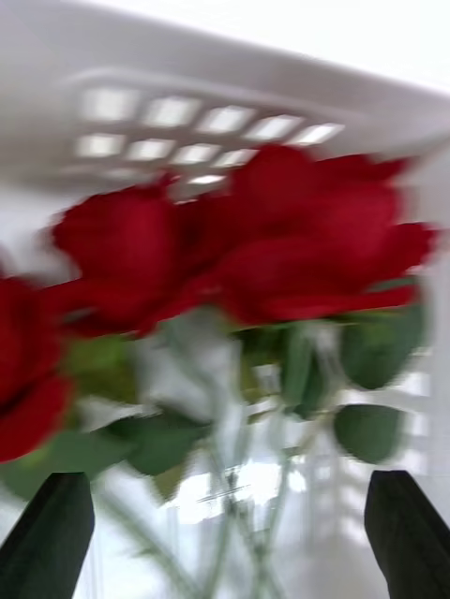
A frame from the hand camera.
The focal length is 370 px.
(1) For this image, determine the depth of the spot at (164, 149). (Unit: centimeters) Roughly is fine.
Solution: 19 centimeters
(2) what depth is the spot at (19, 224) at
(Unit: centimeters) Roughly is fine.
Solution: 20 centimeters
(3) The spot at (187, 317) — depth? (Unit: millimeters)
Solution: 237 millimeters
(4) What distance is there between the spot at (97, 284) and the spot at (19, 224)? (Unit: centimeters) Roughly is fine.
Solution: 9 centimeters
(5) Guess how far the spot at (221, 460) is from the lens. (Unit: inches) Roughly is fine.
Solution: 10 inches
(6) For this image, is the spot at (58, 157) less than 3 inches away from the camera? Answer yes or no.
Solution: no
